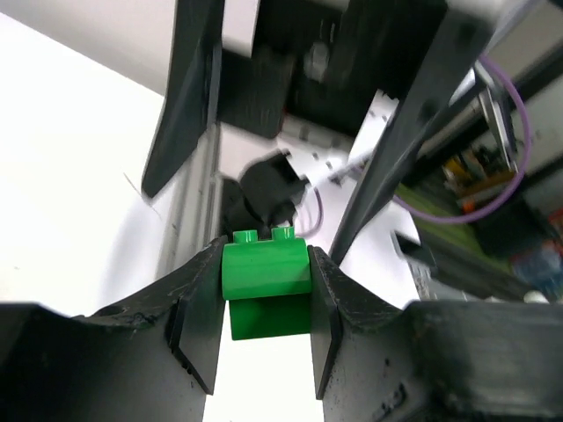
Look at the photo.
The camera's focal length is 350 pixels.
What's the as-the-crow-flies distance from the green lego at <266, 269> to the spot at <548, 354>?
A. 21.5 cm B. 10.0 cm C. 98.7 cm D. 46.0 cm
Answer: B
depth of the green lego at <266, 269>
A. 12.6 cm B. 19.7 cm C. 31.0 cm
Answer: A
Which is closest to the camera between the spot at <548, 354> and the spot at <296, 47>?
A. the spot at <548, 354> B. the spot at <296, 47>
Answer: A
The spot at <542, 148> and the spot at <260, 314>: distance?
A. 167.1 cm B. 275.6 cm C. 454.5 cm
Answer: C
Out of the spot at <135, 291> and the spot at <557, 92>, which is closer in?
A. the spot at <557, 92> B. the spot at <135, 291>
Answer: B
